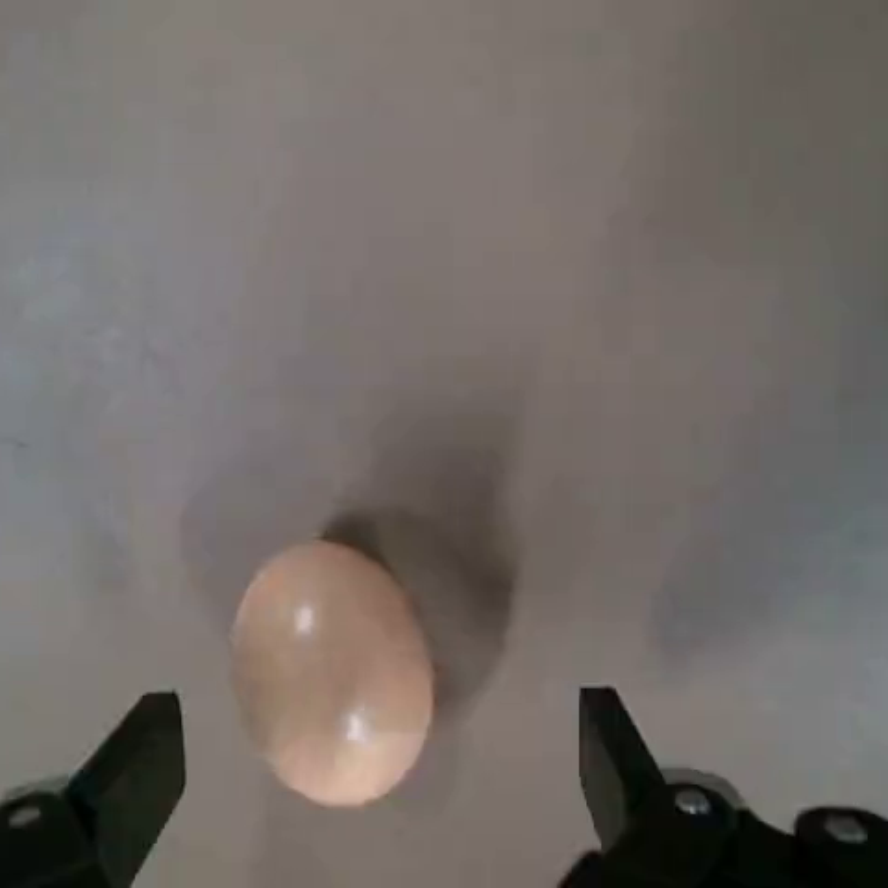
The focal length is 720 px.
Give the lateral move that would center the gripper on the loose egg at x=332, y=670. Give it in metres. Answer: Approximately 0.011 m left.
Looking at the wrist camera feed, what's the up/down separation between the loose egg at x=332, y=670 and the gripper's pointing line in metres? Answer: Looks like 0.010 m up.
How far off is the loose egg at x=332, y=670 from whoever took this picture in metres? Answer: Around 0.145 m.
